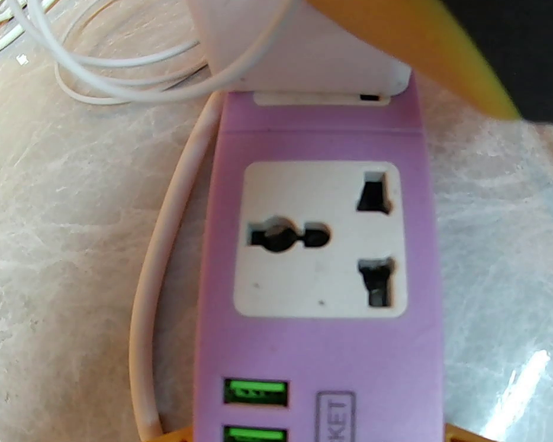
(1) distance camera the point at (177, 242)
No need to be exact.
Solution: 12 cm
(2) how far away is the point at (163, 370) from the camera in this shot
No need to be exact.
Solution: 10 cm
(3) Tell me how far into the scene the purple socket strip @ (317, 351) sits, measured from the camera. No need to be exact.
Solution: 7 cm
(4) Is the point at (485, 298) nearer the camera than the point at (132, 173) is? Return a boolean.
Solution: True
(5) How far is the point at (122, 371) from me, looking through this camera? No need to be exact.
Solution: 10 cm
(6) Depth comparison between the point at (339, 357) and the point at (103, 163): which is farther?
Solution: The point at (103, 163)
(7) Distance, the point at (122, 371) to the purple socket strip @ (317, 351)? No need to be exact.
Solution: 7 cm
